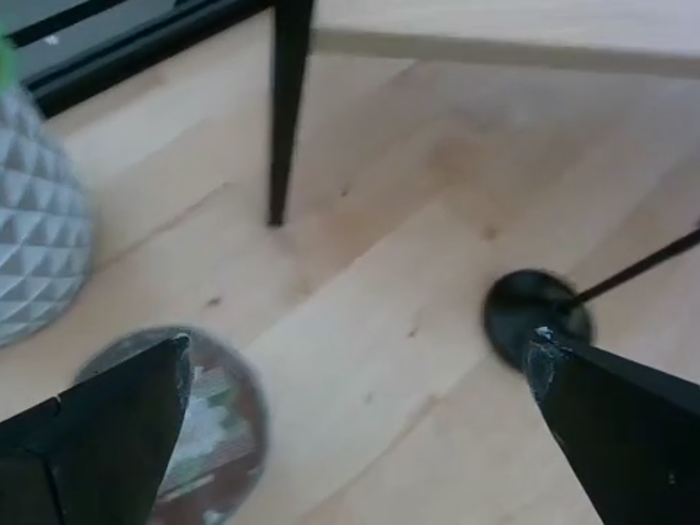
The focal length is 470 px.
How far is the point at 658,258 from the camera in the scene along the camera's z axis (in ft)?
0.681

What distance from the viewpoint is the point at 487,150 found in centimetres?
35.0

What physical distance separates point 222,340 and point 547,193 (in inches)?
9.61

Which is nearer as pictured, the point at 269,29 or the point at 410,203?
the point at 410,203

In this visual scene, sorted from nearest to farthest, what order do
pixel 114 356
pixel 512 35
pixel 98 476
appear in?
pixel 98 476 → pixel 512 35 → pixel 114 356

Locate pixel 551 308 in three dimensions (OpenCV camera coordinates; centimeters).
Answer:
(11.9, 2.7, 28.9)

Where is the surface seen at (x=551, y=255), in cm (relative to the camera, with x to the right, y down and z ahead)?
(13.2, -0.4, 32.2)

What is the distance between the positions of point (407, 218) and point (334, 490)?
171 millimetres

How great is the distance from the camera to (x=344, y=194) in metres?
0.315

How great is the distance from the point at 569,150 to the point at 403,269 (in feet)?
0.549

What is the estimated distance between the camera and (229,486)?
235mm

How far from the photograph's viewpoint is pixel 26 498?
0.052m

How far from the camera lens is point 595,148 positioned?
0.368 meters

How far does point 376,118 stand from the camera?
0.346 meters

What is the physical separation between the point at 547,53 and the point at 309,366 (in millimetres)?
188

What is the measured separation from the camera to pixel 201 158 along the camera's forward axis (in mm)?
309

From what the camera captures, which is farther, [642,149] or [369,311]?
[642,149]

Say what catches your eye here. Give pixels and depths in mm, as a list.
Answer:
- small tin (206, 416): 246 mm
